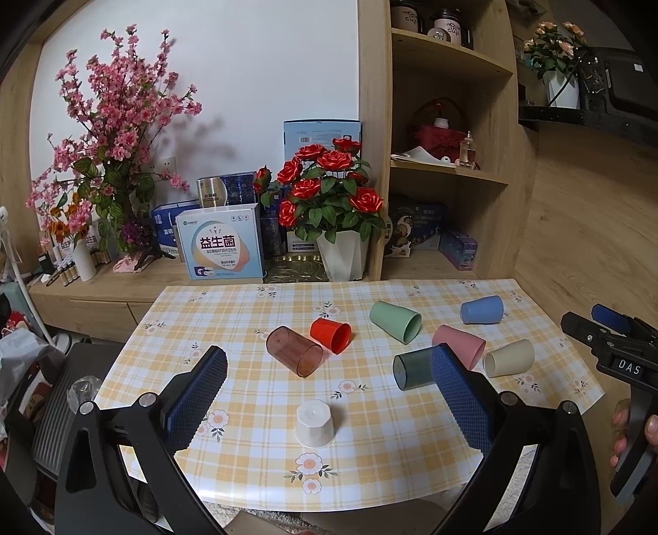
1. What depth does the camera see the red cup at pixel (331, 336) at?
It's roughly 18.8 inches from the lens.
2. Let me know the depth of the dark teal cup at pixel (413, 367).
15.5 inches.
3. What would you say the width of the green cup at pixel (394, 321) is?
I'd say 2.6 inches.
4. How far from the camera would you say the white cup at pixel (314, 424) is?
11.8 inches from the camera.
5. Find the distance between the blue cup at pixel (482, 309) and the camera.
About 21.4 inches.
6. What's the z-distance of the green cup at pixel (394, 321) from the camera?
20.3 inches, roughly.
